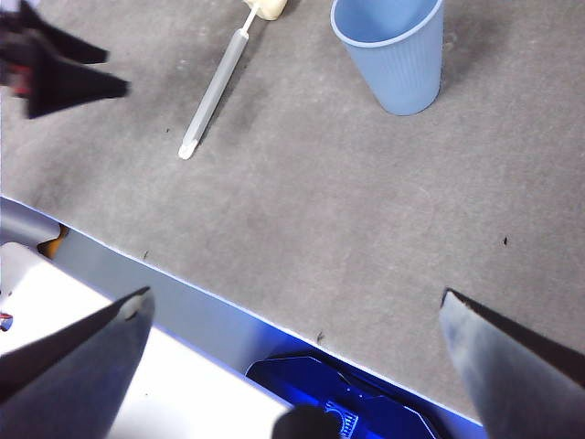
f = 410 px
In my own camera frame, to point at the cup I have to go up.
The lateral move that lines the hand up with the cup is 75 mm right.
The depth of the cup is 311 mm.
